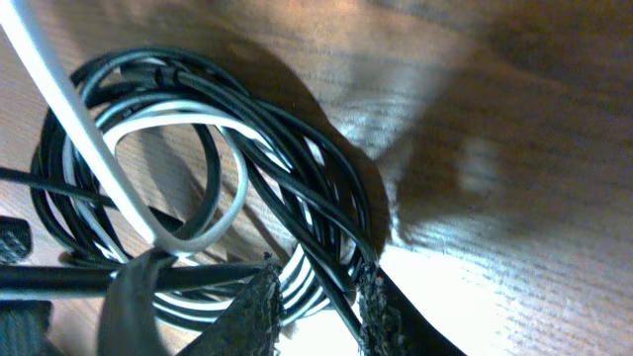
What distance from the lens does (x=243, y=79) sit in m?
0.115

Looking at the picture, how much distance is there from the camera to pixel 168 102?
0.361ft

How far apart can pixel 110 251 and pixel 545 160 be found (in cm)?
15.9

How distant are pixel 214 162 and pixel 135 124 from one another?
0.030 metres

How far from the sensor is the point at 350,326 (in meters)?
0.110

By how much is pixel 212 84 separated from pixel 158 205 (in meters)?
0.093

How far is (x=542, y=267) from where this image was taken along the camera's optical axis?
0.090 meters

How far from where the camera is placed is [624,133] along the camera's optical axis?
72 millimetres

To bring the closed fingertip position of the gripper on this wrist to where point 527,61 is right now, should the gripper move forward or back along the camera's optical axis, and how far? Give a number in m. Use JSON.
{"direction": "back", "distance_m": 0.019}

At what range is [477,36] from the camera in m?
0.078

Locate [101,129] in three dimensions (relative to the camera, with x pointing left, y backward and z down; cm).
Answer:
(7.9, -11.8, -1.8)

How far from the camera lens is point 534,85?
3.00 inches

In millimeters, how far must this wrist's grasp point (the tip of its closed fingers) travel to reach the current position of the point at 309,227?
23

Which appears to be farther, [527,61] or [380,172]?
[380,172]

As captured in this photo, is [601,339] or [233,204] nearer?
[601,339]

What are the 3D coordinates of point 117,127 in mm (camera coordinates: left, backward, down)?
(71, -115, -18)

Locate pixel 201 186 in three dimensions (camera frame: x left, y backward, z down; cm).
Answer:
(5.1, -14.7, 0.5)

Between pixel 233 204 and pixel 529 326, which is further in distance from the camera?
pixel 233 204

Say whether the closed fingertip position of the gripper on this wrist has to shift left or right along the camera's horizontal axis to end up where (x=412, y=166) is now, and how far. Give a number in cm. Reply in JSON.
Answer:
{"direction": "right", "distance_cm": 3.0}

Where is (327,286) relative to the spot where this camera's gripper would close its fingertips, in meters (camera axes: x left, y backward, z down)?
(-0.005, -0.014, 0.002)

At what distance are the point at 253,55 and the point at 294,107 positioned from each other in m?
0.023

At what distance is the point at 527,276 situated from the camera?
93mm

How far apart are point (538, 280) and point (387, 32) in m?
0.083

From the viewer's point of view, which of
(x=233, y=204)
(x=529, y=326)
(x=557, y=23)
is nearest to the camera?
(x=557, y=23)

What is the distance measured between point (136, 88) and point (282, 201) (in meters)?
0.066

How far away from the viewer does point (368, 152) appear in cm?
10.3

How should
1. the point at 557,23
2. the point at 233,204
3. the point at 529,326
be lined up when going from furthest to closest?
the point at 233,204 → the point at 529,326 → the point at 557,23
